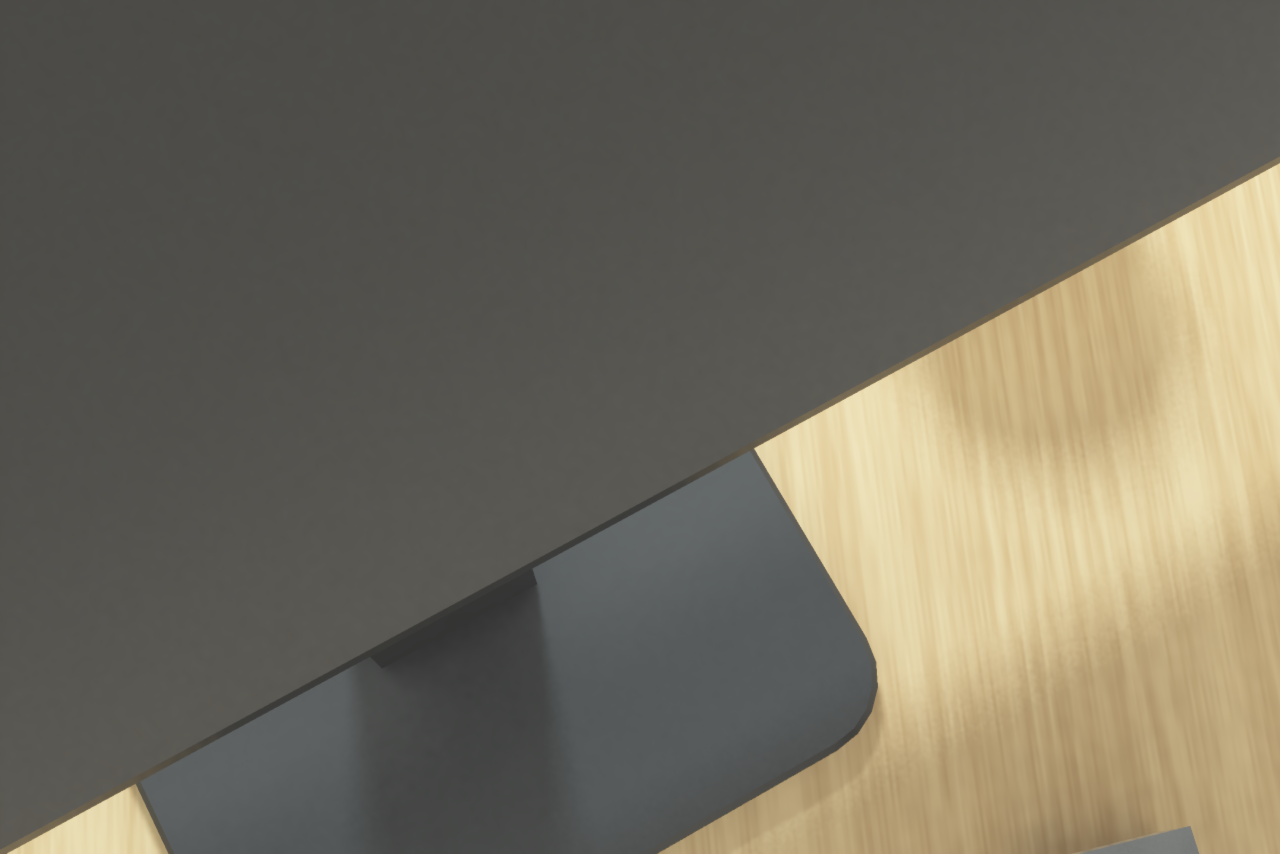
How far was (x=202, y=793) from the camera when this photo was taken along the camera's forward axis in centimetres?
54.3

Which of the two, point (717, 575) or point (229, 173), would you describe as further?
point (717, 575)

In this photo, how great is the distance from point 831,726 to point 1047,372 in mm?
141

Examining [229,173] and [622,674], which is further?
[622,674]

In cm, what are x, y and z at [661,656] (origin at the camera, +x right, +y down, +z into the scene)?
(0.7, 7.2, 55.4)

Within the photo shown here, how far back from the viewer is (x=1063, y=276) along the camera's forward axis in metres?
0.51

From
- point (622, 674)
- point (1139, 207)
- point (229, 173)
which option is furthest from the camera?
point (622, 674)

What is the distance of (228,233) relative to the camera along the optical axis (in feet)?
0.73

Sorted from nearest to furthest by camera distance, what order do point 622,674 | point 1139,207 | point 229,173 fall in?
1. point 229,173
2. point 1139,207
3. point 622,674

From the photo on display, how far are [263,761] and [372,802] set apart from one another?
0.119 ft

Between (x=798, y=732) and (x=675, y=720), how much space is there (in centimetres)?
3.8

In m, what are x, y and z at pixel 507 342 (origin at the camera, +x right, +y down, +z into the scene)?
(-0.023, -0.015, 0.311)

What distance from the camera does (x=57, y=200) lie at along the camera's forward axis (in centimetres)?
19.4

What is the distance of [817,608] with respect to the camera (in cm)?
55.8

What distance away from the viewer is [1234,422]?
23.02 inches

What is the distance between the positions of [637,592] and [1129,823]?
0.17m

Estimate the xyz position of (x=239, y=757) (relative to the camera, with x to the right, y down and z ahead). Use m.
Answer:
(-0.123, 0.102, 0.546)

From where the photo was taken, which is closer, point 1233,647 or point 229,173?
point 229,173

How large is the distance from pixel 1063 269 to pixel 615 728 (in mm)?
194

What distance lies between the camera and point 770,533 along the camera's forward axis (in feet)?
1.85

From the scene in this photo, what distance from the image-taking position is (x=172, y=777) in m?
0.55

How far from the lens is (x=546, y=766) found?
0.55 meters

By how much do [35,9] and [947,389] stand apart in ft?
1.49
